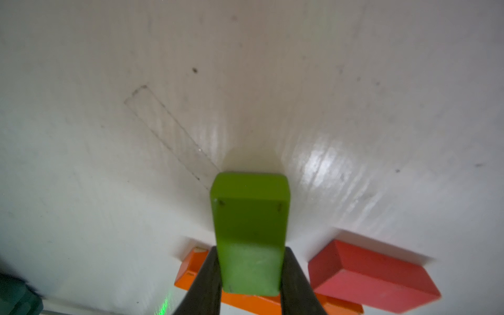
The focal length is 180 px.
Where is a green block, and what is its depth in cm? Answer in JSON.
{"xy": [249, 198], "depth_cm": 6.4}
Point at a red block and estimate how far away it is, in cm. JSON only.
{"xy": [356, 274], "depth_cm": 8.7}
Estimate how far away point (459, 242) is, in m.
0.09
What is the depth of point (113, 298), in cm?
18.4
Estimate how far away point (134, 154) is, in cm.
7.6
